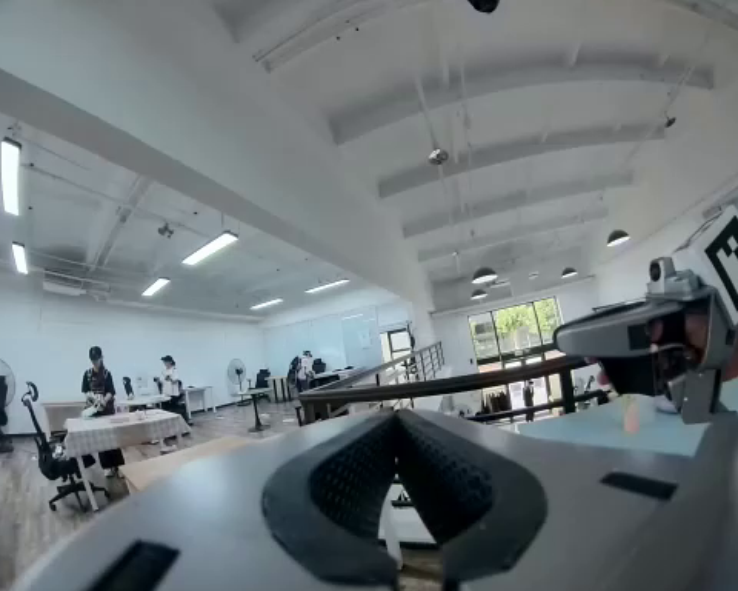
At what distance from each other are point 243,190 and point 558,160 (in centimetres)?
501.6

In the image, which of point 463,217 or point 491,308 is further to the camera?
point 491,308

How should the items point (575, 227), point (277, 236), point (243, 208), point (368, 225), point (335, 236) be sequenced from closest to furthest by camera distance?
point (243, 208)
point (277, 236)
point (335, 236)
point (368, 225)
point (575, 227)

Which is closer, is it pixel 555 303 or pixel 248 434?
pixel 248 434

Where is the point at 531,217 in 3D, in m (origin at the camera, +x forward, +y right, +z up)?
(4.908, 4.098, 2.000)

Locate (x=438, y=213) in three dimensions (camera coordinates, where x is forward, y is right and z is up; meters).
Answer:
(4.772, 1.518, 1.821)

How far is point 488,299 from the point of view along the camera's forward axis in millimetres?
6303

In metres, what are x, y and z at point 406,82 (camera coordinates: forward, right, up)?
(1.975, 0.358, 2.337)

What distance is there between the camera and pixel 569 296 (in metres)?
5.506

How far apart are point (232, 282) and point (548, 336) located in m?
9.347

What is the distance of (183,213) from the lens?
328.8 cm

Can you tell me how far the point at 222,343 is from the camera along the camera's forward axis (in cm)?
649.8

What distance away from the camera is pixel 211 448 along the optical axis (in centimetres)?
119.8

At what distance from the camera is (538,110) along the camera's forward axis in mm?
2236

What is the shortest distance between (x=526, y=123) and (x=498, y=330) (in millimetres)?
5225

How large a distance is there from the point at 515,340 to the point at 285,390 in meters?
6.978

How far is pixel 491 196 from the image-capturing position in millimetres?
4262

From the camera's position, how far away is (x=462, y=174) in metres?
3.594

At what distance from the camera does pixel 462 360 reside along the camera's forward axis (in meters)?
6.163

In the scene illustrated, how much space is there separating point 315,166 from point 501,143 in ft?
9.885

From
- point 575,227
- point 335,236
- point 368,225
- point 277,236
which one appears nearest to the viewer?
point 277,236

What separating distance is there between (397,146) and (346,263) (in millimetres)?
1952

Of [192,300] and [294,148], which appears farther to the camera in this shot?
[192,300]
